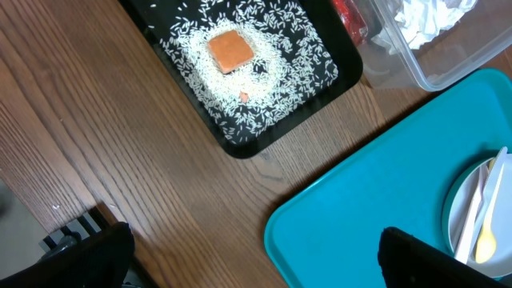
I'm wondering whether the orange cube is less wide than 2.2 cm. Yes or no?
No.
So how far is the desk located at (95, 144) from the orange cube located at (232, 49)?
18.7 cm.
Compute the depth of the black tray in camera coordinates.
31.7 cm.
